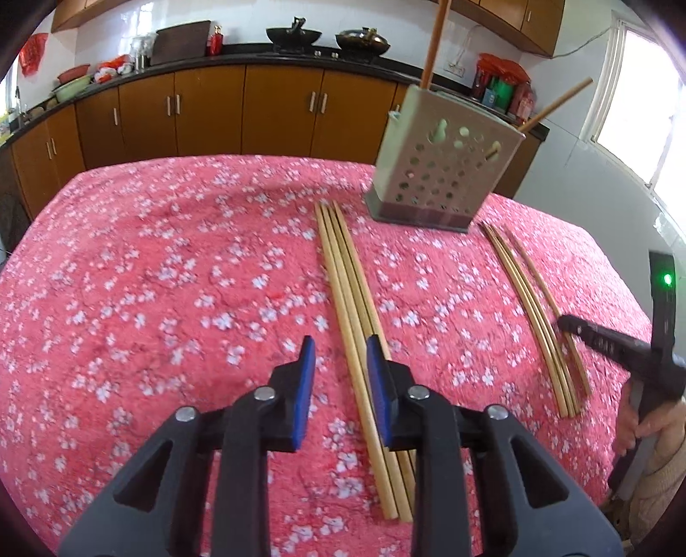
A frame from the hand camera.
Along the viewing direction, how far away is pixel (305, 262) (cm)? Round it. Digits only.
21

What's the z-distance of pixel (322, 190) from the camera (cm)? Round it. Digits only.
28

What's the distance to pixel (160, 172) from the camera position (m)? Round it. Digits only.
0.26

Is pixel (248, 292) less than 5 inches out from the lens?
No.

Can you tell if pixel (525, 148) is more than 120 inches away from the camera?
No.

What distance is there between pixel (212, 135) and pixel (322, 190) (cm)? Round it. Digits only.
125

